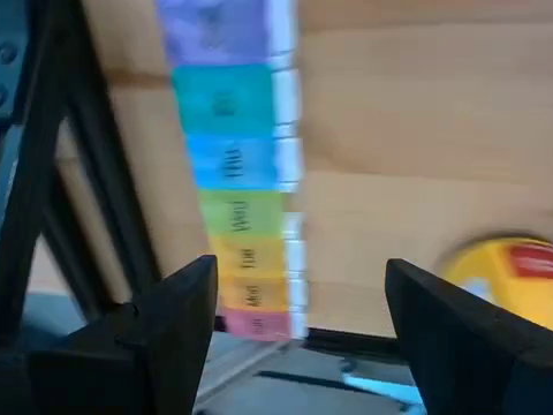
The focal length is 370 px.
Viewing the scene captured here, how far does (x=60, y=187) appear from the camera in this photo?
9.62 inches

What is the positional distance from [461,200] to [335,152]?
0.251ft

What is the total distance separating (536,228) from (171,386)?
0.223 meters

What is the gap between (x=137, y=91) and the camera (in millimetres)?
206

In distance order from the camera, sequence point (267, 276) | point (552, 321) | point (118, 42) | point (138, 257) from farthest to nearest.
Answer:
point (138, 257) > point (267, 276) > point (118, 42) > point (552, 321)

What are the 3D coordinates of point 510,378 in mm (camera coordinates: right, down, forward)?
(39, 28, 61)

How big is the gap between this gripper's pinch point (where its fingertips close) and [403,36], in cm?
12.2

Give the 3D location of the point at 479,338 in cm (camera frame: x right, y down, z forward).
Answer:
(3.7, 2.4, 6.8)

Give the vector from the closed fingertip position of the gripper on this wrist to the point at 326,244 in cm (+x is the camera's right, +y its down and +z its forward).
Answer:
(2.4, 0.5, 14.1)

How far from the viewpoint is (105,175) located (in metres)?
0.232

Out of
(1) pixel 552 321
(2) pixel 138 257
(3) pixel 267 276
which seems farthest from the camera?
(2) pixel 138 257

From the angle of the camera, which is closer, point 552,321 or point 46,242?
point 552,321

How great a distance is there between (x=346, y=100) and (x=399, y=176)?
5.4 centimetres

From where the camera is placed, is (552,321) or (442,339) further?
(552,321)

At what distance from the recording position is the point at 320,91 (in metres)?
0.188

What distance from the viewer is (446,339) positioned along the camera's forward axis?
7.9 cm

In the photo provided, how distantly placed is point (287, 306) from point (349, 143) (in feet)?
0.379

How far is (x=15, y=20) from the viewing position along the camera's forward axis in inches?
5.87

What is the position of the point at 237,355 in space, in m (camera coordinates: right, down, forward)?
(-0.030, 0.114, 0.287)

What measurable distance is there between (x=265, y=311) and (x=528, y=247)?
161 millimetres

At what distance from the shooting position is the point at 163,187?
24.5 cm

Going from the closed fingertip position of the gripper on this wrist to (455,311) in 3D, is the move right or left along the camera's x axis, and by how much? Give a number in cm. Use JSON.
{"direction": "right", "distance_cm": 2.7}

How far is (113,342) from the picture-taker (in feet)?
0.190

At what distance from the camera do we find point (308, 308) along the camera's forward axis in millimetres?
293

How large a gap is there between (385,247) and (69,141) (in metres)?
0.205

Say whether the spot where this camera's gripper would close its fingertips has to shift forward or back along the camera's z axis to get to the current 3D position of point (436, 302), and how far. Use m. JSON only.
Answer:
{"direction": "back", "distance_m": 0.027}

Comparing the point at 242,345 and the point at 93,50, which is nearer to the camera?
the point at 93,50
